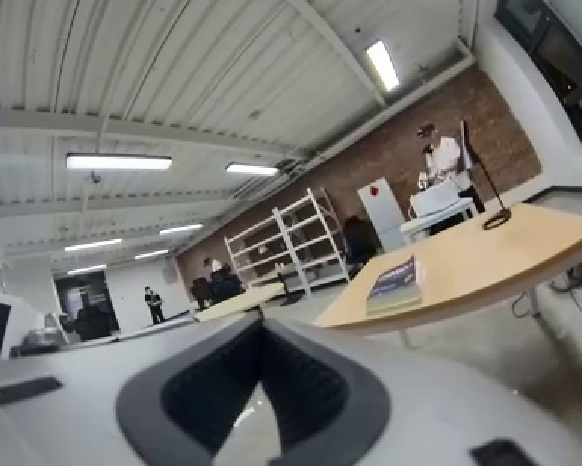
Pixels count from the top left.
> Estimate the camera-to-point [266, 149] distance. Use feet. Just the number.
12.3
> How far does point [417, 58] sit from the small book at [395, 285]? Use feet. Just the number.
13.1
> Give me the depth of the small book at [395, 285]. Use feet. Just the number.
2.4
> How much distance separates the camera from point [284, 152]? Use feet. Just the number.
13.7
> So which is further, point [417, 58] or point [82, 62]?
point [417, 58]
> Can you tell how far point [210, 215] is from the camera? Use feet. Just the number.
17.3
